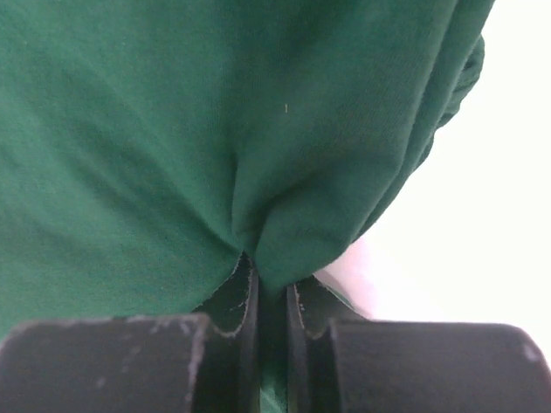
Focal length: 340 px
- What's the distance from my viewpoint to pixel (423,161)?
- 0.136 meters or so.
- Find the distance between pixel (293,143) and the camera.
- Looks like 0.112 meters.
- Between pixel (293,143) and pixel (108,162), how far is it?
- Straight line: 0.079 meters.
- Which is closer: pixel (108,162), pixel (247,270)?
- That would be pixel (247,270).
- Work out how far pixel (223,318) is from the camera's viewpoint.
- Its depth is about 0.074 meters.
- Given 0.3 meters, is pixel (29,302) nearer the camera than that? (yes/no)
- Yes
